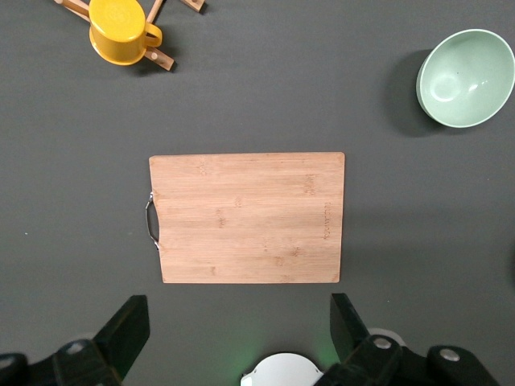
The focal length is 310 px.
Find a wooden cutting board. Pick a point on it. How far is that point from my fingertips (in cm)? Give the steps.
Where the fingertips would meet: pixel (240, 314), depth ≈ 16.4 cm
Wooden cutting board: pixel (244, 217), depth ≈ 55.2 cm
Ahead = object depth - fingertip depth = 55.2 - 16.4 = 38.8 cm
Right of the fingertips ≈ -1.7 cm
Down from the fingertips ≈ -2.5 cm
Total distance = sqrt(ahead^2 + right^2 + down^2) = sqrt(38.8^2 + (-1.7)^2 + (-2.5)^2) = 38.9 cm
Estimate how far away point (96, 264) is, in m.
0.592
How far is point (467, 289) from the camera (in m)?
0.581
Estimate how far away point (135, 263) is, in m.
0.589
